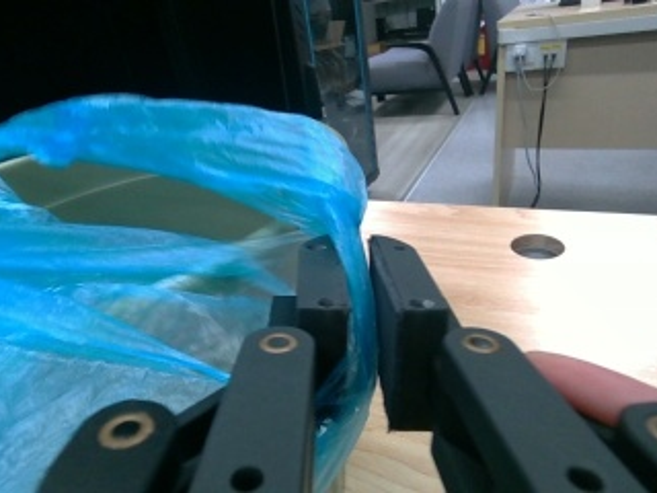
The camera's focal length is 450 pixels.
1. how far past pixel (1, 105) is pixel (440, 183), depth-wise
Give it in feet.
3.7 feet
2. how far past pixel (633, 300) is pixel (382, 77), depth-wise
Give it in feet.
9.2 feet
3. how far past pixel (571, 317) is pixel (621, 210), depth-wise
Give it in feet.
4.5 feet
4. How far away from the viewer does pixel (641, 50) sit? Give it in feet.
4.2 feet
